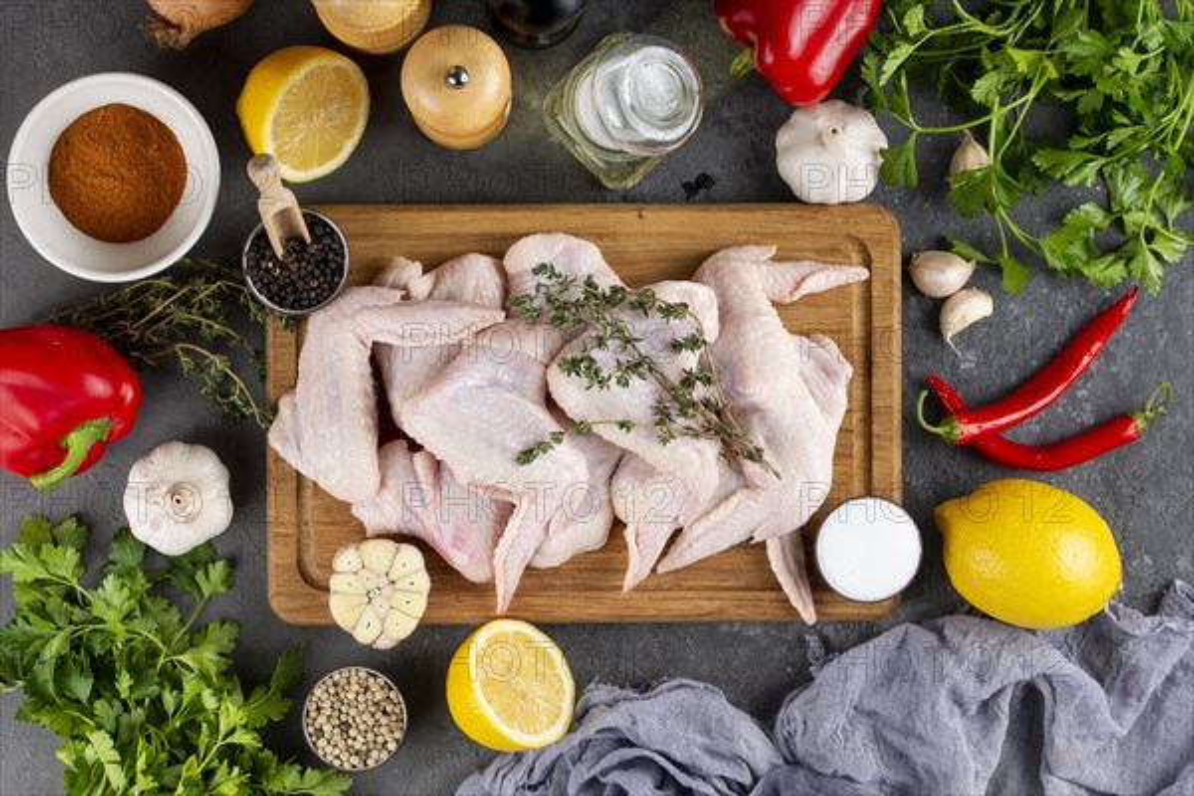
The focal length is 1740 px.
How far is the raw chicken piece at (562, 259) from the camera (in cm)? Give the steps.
Edge pixels: (508, 296), (622, 281)
True span ≈ 5.7 cm
Span in the image = √((622 - 508)² + (296 - 281)²) = 115 px
Depth = focal length × true span / span in the image = 1740 × 5.7 / 115 = 86.2 cm
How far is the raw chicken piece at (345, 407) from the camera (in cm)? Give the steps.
Edge pixels: (479, 305), (336, 498)
True span ≈ 11.6 cm
Span in the image = √((479 - 336)² + (498 - 305)²) = 240 px
Depth = focal length × true span / span in the image = 1740 × 11.6 / 240 = 84.1 cm
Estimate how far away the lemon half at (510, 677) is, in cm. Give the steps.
Edge pixels: (510, 618), (510, 752)
True span ≈ 6.5 cm
Span in the image = 752 - 618 = 134 px
Depth = focal length × true span / span in the image = 1740 × 6.5 / 134 = 84.4 cm
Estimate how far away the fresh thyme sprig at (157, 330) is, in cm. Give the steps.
Edge pixels: (51, 315), (269, 426)
True span ≈ 12.3 cm
Span in the image = √((269 - 51)² + (426 - 315)²) = 245 px
Depth = focal length × true span / span in the image = 1740 × 12.3 / 245 = 87.4 cm
